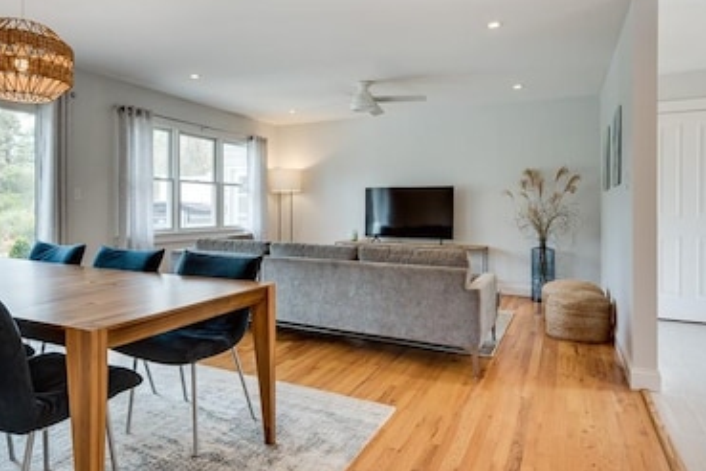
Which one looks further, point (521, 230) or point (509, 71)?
point (521, 230)

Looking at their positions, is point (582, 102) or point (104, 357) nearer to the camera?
point (104, 357)

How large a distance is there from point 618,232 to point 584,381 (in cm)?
121

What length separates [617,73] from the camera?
4085mm

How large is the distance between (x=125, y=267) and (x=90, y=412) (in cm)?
171

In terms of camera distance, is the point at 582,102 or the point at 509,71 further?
the point at 582,102

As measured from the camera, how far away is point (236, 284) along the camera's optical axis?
7.50ft

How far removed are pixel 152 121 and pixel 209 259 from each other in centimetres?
321

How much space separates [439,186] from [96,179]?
14.4ft

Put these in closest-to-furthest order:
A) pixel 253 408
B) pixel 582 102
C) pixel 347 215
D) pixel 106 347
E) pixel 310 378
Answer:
pixel 106 347
pixel 253 408
pixel 310 378
pixel 582 102
pixel 347 215

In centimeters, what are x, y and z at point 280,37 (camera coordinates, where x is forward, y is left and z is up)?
(370, 59, 156)

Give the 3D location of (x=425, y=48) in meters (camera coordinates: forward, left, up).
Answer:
(4.11, -0.57, 1.57)

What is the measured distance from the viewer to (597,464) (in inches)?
92.9

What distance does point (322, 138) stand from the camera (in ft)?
25.0

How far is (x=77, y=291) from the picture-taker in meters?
1.97

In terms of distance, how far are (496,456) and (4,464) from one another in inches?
84.8

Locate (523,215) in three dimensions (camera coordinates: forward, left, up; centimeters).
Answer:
(658, -210, 28)

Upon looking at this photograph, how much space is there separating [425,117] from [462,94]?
3.44 ft

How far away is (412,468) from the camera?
222 centimetres

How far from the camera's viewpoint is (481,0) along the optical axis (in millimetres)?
3130

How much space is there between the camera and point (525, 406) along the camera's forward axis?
2.96 metres

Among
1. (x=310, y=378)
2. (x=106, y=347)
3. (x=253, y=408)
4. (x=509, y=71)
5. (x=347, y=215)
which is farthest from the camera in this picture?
(x=347, y=215)

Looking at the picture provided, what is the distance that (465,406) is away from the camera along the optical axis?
9.53 ft
